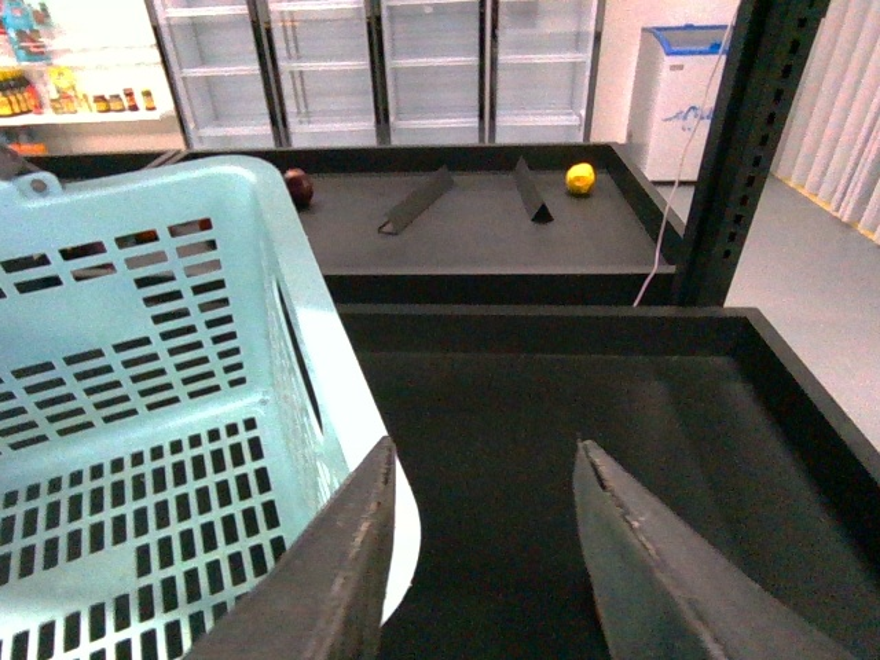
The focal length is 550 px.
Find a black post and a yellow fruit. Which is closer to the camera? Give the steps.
Black post: at (750, 153), depth ≈ 66.2 cm
Yellow fruit: at (580, 178), depth ≈ 129.3 cm
Comparison: 66.2 < 129.3
Closer to the camera: black post
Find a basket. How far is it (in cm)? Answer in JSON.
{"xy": [139, 345], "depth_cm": 36.3}
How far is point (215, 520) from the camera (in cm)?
36.0
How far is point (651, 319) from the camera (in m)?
0.771
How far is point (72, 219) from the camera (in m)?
0.302
